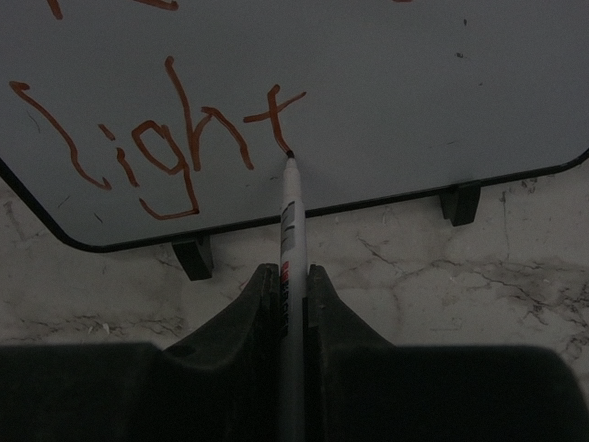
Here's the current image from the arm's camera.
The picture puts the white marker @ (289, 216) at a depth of 16 centimetres.
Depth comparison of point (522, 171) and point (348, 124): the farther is point (522, 171).
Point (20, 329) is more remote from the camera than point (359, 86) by 7 centimetres.
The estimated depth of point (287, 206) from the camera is 16 centimetres.
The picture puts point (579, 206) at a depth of 25 centimetres.
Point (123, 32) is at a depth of 15 centimetres.
